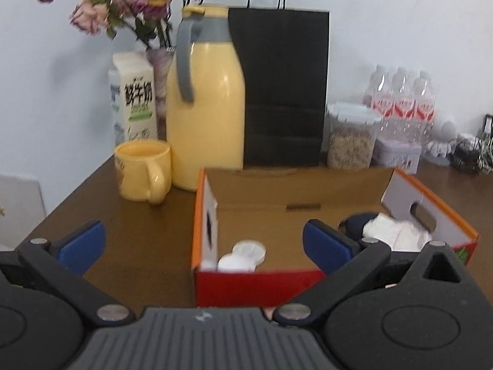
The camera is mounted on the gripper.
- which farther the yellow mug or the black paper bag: The black paper bag
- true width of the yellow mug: 9 cm
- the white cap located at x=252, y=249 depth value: 36 cm
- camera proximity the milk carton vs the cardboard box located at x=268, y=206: The cardboard box
